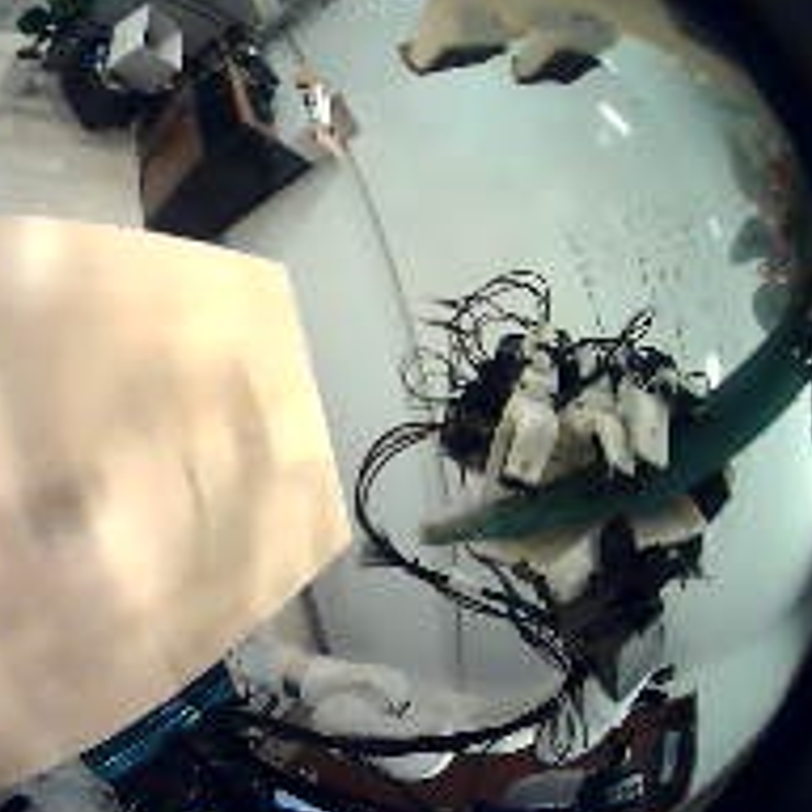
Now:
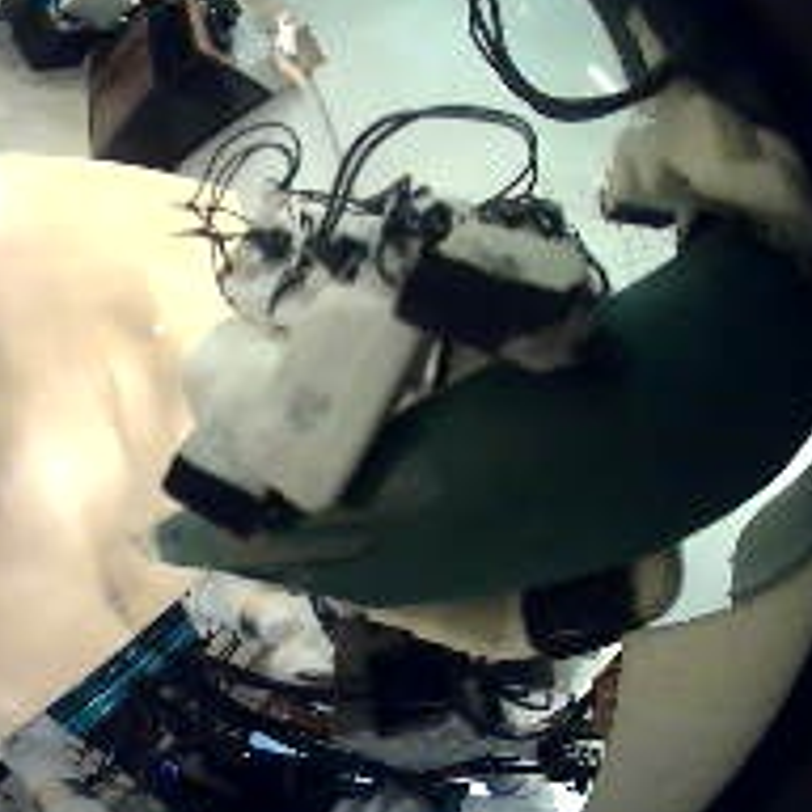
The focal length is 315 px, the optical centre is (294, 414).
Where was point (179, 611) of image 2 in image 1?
[220, 671]
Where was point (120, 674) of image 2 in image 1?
[156, 727]
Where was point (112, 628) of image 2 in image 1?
[156, 683]
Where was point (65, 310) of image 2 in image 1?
[134, 378]
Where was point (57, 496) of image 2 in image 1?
[116, 554]
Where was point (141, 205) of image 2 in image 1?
[202, 279]
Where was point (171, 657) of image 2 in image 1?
[206, 714]
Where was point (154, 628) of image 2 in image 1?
[194, 686]
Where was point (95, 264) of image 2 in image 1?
[161, 335]
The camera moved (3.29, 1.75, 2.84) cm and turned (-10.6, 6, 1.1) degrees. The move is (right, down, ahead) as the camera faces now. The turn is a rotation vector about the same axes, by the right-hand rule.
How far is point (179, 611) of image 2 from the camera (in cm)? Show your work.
In image 1: (220, 671)
Lens distortion: too large to triangulate
Depth ≈ 51.9 cm
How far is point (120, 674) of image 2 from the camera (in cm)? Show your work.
In image 1: (156, 727)
Lens distortion: too large to triangulate
Depth ≈ 40.2 cm
